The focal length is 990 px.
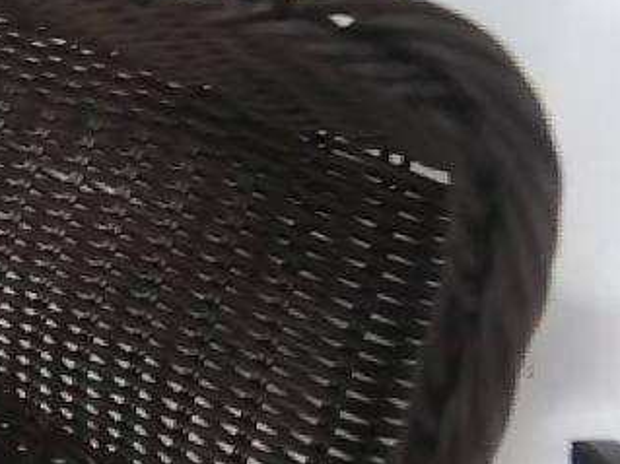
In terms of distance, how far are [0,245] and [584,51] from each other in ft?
0.714

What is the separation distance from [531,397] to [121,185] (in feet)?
0.540

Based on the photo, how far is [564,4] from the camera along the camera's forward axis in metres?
0.321

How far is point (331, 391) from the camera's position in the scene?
0.316 m

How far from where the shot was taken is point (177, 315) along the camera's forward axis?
34.2 cm

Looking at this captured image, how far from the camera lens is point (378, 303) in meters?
0.318

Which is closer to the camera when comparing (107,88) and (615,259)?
(615,259)

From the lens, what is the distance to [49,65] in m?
0.382

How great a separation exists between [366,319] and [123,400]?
0.090 meters

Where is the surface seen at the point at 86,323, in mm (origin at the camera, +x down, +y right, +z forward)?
(33, -80, 353)

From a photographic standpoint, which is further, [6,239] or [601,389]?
[6,239]

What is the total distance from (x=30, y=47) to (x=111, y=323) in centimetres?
11.2

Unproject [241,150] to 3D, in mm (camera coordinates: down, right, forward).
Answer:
(-29, -24, 350)

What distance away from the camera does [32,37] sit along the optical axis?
37.8cm

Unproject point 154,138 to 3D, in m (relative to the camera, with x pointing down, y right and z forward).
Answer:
(-0.034, -0.057, 0.365)

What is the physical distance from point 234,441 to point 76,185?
0.117 m

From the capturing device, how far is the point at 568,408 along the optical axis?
291mm

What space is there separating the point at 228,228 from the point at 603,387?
0.440ft

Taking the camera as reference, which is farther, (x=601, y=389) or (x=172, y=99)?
(x=172, y=99)

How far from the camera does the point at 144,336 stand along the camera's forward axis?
1.127 ft

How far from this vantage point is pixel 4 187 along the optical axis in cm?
37.7
